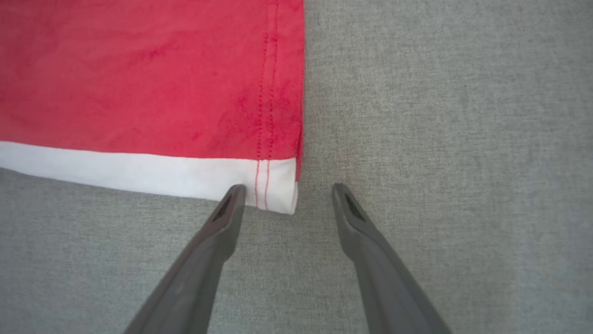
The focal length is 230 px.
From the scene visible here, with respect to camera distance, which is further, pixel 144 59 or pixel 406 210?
pixel 144 59

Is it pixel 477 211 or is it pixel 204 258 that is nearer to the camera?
pixel 204 258

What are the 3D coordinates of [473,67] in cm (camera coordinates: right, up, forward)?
(8.2, 4.6, 10.1)

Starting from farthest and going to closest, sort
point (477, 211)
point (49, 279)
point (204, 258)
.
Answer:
point (49, 279), point (477, 211), point (204, 258)

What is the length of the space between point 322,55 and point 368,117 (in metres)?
0.04

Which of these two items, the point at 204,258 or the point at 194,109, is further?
the point at 194,109

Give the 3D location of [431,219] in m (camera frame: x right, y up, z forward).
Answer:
(0.058, -0.023, 0.096)

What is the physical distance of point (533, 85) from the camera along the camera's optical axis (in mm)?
97

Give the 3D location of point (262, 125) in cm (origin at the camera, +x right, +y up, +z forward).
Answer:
(-1.5, 1.8, 10.5)

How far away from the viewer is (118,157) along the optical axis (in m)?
0.11

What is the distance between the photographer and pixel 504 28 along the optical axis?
0.10 m

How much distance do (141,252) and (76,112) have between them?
0.285ft

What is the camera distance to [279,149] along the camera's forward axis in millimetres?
102

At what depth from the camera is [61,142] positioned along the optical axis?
0.390 feet

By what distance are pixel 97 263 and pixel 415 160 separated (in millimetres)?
163

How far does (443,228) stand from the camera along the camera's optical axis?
0.10 meters

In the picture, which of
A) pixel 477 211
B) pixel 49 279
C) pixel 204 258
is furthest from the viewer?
pixel 49 279

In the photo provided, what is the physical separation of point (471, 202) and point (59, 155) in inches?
8.09

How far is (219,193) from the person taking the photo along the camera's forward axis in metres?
0.10

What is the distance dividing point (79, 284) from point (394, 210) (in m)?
0.16

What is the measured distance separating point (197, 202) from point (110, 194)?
4.9 centimetres

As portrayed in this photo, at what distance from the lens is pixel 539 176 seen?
0.304ft

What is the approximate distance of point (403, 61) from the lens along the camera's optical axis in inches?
4.15
